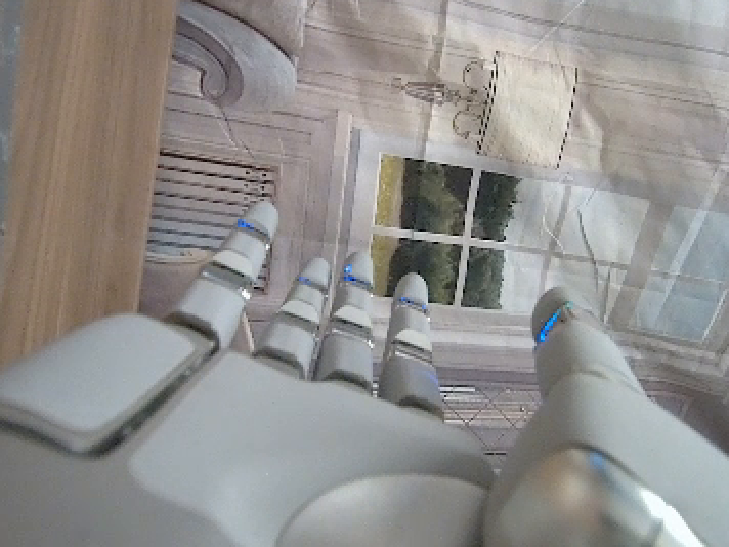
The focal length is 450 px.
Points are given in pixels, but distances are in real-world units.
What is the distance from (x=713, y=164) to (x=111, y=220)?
0.684 m

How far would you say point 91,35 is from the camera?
31.6cm

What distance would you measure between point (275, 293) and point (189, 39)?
0.899 ft

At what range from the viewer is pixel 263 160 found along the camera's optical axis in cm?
53.1

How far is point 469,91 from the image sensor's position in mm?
541

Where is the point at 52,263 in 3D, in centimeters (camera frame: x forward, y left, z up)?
(31.4, 21.1, 0.6)

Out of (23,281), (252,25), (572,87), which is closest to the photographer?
(23,281)

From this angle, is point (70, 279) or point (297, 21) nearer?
point (70, 279)

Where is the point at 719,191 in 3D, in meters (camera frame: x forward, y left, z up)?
(0.572, -0.457, 0.097)

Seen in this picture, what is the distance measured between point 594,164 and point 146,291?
22.18 inches

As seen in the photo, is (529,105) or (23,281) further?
(529,105)

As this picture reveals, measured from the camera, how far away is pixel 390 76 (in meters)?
0.534

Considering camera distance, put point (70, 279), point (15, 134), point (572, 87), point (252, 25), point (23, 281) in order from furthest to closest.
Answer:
1. point (572, 87)
2. point (252, 25)
3. point (70, 279)
4. point (23, 281)
5. point (15, 134)

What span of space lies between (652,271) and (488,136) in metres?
0.290

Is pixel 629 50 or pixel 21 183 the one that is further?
pixel 629 50

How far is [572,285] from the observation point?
24.59 inches

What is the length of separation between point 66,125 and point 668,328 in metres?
0.730

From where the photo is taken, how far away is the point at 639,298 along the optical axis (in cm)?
62.6

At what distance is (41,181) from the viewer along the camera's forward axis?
0.287 m

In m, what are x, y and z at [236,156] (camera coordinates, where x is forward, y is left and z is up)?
(0.525, 0.145, 0.123)

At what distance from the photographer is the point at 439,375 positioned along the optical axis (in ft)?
2.000

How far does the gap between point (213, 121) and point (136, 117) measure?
11.1 centimetres

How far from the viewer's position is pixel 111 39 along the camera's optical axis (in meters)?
0.347
